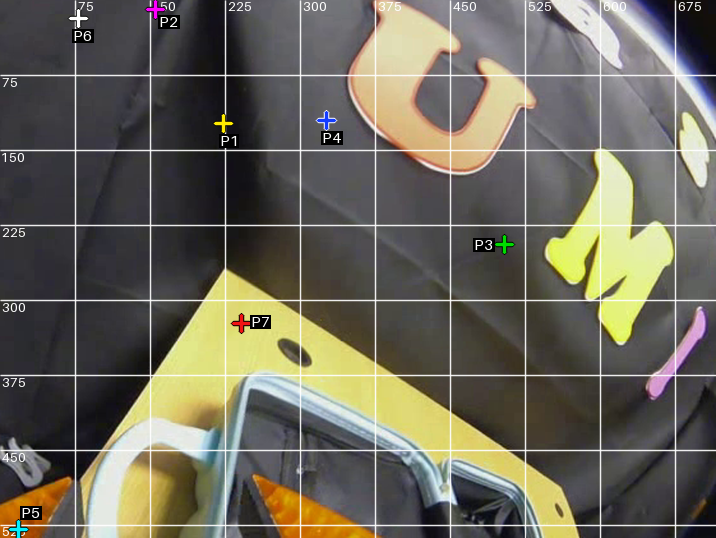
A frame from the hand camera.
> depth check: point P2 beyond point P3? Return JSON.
{"answer": false}
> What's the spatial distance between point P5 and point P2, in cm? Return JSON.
{"answer_cm": 66.9}
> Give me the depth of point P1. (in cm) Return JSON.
{"answer_cm": 56.1}
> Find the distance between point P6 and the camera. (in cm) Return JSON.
{"answer_cm": 35.7}
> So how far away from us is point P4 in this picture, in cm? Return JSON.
{"answer_cm": 59.3}
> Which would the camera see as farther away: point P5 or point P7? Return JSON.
{"answer": "point P7"}
